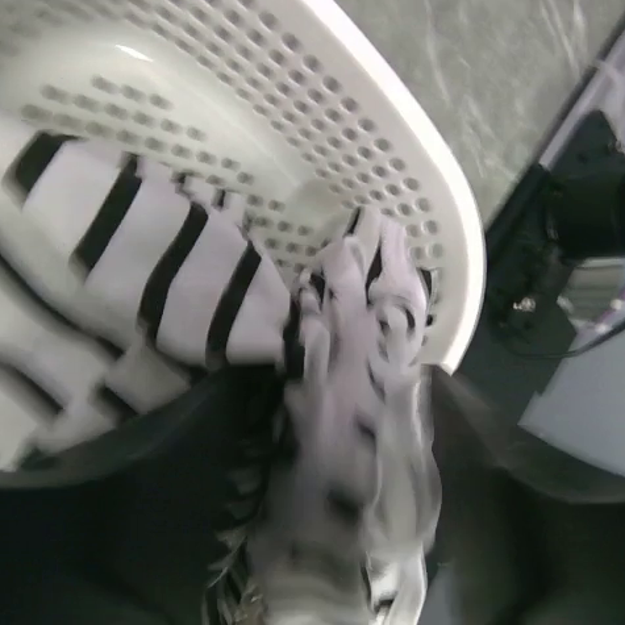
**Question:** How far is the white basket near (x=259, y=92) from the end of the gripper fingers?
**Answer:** 16.1 centimeters

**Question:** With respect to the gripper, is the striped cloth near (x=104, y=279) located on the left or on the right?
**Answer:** Left

